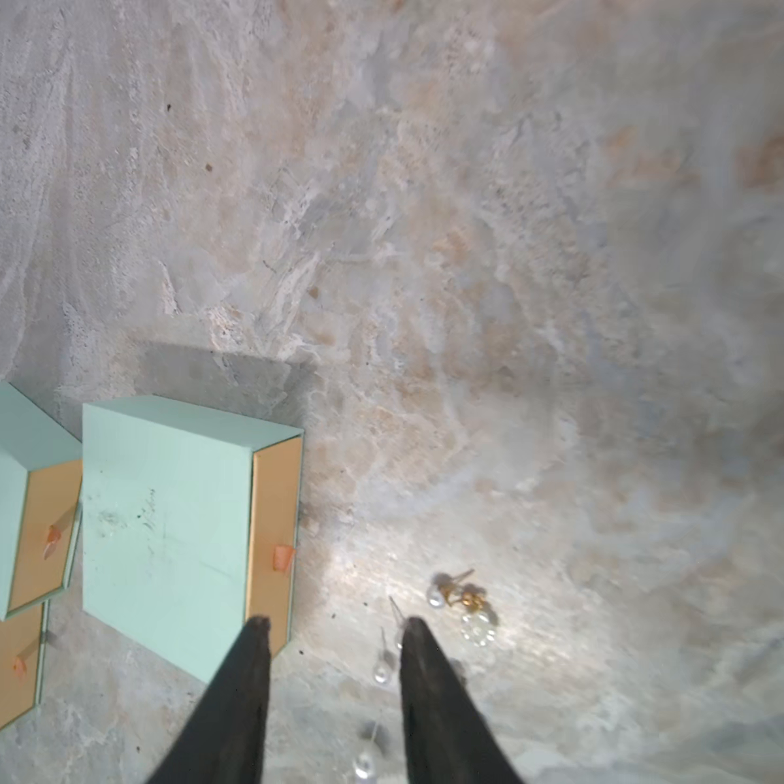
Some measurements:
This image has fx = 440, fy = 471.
hand lateral shift for the box at pixel 190,472	left: 5.7 cm
tool tip to the box at pixel 190,472 along axis	7.2 cm
